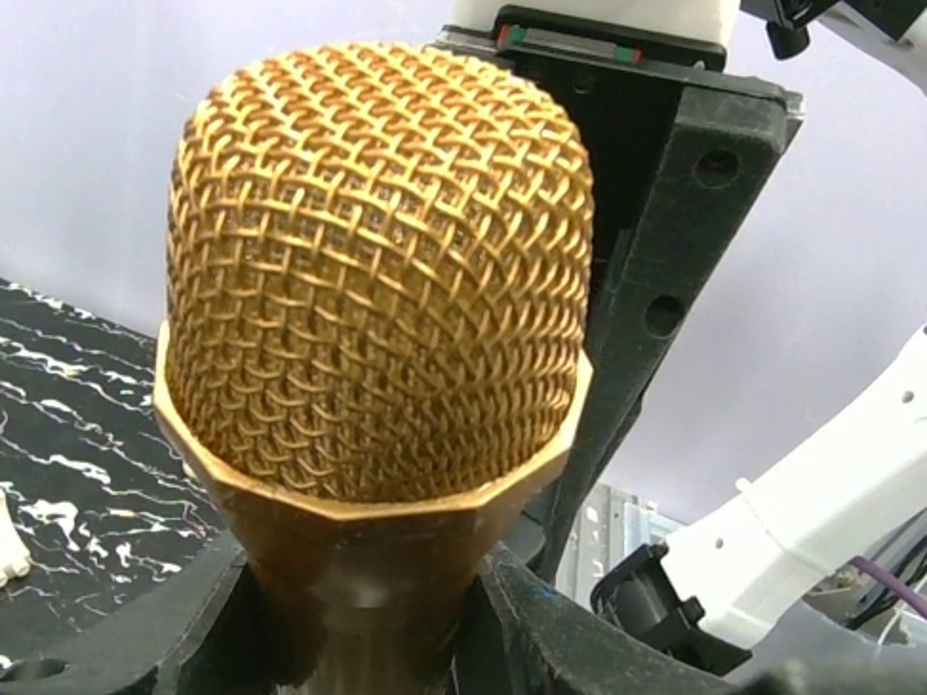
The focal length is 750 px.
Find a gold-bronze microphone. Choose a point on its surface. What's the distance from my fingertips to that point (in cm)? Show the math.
Where the fingertips would meet: at (363, 531), depth ≈ 14.9 cm
Gold-bronze microphone: at (372, 385), depth ≈ 6.5 cm
Ahead = object depth - fingertip depth = 6.5 - 14.9 = -8.4 cm
Right of the fingertips ≈ 0.2 cm
Down from the fingertips ≈ -2.3 cm
Total distance = √(ahead² + right² + down²) = √((-8.4)² + 0.2² + (-2.3)²) = 8.7 cm
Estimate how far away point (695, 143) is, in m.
0.144
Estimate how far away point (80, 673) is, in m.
0.070
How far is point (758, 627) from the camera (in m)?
0.424
